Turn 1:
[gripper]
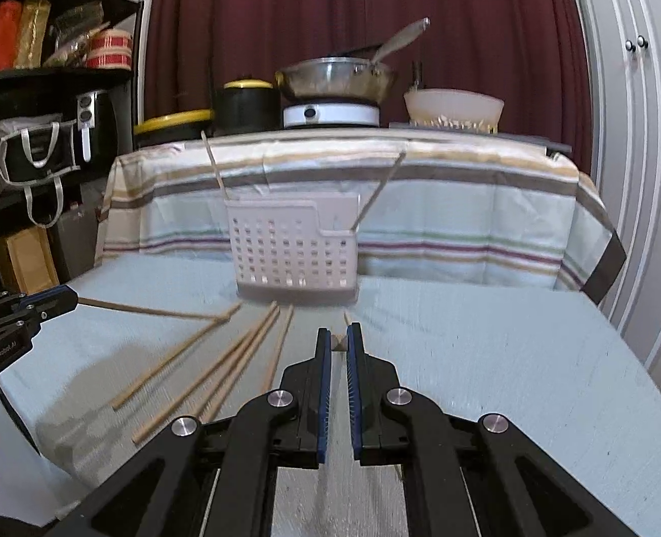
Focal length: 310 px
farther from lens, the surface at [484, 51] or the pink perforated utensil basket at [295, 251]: surface at [484, 51]
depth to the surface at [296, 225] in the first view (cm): 39.5
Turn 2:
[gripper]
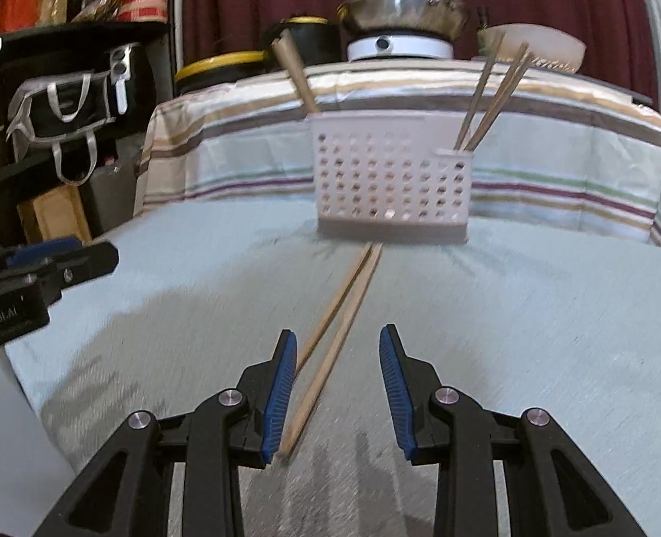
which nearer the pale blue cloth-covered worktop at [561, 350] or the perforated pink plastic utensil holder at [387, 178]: pale blue cloth-covered worktop
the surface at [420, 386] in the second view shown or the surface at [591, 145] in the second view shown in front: surface at [420, 386] in the second view shown
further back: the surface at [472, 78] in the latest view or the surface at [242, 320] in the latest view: surface at [472, 78] in the latest view
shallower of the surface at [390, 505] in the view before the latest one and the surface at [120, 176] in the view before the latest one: surface at [390, 505] in the view before the latest one
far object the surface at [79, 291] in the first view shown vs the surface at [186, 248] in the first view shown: surface at [186, 248] in the first view shown
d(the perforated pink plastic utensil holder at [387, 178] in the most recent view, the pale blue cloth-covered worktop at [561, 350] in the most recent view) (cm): 24.0
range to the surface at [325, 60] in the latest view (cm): 65.8
